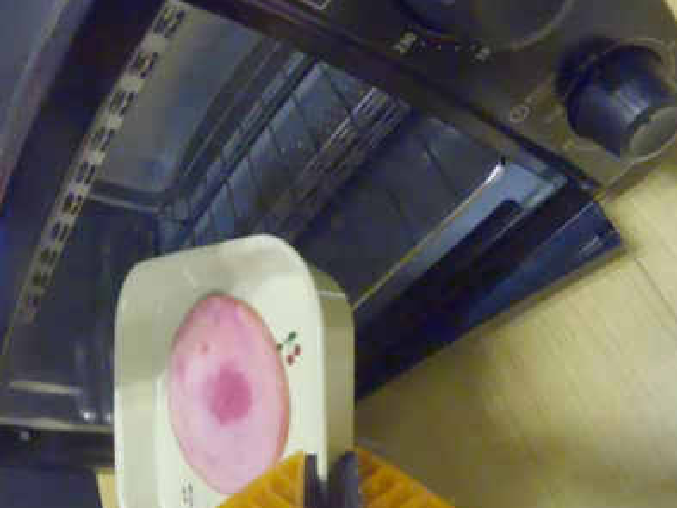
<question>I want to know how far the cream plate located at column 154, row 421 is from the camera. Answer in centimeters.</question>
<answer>22.1 centimeters from the camera.</answer>
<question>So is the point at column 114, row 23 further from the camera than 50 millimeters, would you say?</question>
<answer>Yep.</answer>
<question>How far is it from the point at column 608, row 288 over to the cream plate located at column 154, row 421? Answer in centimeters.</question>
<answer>I get 20.3 centimeters.</answer>
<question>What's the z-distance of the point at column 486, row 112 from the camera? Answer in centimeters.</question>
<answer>Roughly 14.8 centimeters.</answer>
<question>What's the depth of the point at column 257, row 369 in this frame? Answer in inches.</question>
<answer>Around 7.0 inches.</answer>
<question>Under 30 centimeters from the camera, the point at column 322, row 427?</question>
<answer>Yep.</answer>
